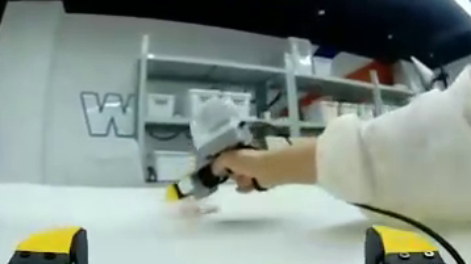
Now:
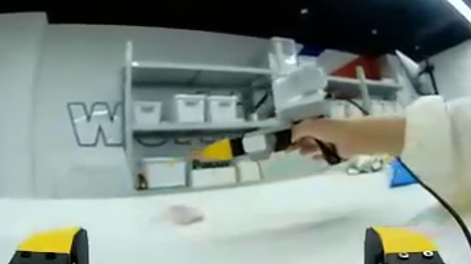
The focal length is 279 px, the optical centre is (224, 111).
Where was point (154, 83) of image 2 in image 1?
[169, 77]
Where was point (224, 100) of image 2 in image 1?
[237, 97]
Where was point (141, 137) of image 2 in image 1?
[153, 129]
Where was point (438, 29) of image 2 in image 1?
[452, 37]
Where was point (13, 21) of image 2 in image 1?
[29, 9]
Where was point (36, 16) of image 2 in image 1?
[52, 5]
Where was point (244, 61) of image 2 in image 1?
[259, 59]
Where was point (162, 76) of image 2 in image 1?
[177, 70]
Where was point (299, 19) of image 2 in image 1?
[315, 19]
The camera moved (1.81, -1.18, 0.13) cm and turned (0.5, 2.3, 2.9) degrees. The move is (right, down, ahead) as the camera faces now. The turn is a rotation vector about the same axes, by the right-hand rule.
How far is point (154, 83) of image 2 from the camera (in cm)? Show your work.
In image 1: (169, 77)
Lens distortion: small
Without the rotation = (169, 77) rotated by (-0.5, -2.3, -2.9) degrees = (156, 82)
Parallax in x = 156 - 154 = 2 px, too small to triangulate
Depth by eye ≈ 293.0 cm
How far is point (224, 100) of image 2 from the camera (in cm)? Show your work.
In image 1: (237, 97)
Lens distortion: small
Without the rotation = (237, 97) rotated by (-0.5, -2.3, -2.9) degrees = (225, 99)
Parallax in x = 225 - 224 = 1 px, too small to triangulate
Depth by eye ≈ 269.9 cm
